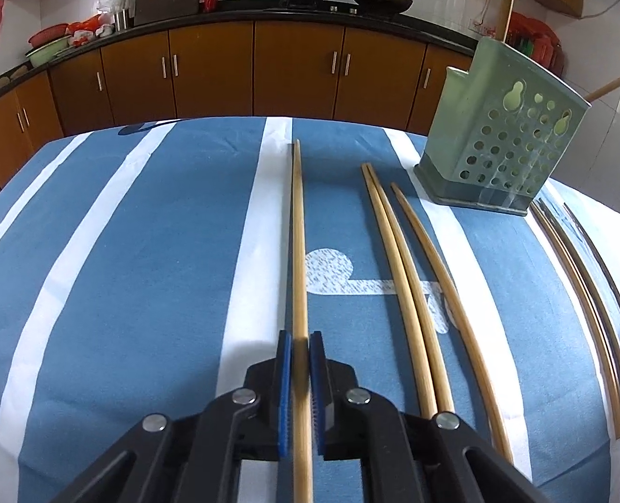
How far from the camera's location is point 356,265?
0.536ft

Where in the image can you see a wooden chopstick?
(299,247)

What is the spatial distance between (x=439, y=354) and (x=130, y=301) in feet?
0.527

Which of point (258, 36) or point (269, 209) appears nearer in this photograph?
point (269, 209)

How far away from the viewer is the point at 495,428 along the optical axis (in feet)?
0.324

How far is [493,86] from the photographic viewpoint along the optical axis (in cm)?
13.9

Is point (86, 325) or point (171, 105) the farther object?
point (171, 105)

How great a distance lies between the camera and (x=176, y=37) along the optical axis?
0.887 metres

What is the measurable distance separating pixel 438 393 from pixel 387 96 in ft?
4.445

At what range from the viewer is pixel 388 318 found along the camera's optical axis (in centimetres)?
14.1

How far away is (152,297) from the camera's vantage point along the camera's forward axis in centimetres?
13.4

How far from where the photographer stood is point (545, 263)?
0.625 ft

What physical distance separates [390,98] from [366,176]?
3.957 ft

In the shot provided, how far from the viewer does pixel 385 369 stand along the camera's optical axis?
12.2 centimetres

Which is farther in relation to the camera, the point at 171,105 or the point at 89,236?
the point at 171,105

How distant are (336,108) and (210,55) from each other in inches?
24.48

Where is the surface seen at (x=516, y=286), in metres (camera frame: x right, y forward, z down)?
(0.148, 0.167, 0.022)

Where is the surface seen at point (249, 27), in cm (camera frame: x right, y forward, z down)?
(-23.6, 90.8, -93.1)
